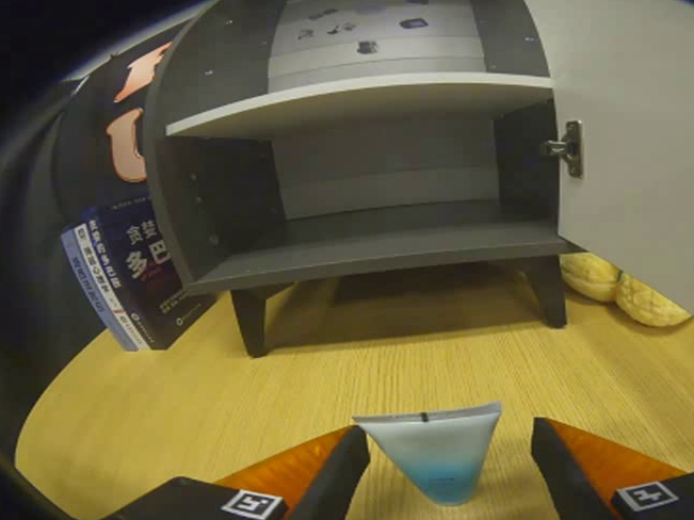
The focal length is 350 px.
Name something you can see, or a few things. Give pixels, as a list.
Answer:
- grey cabinet (364, 183)
- shelf (352, 102)
- small pale tube (433, 454)
- wooden table (393, 363)

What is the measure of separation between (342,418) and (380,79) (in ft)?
1.076

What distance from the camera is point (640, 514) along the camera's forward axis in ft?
0.117

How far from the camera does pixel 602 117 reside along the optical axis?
19.5 cm

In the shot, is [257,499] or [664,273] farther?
[664,273]

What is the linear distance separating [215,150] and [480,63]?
1.617 ft

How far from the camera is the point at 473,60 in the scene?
534 millimetres

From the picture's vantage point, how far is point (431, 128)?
1.710ft

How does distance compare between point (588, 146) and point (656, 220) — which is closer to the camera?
point (656, 220)

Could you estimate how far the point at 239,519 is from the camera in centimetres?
6.2

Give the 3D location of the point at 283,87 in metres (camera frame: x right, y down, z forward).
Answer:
(-0.145, -0.374, 0.585)

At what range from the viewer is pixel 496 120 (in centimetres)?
48.7

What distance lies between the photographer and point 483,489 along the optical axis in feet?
0.519

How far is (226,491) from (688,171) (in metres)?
0.269

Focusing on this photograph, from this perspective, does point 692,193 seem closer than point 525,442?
Yes

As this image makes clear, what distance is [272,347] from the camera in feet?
1.222

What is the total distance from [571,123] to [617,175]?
84mm

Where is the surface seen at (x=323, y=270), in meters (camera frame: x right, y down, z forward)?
(-0.022, 0.010, 0.318)
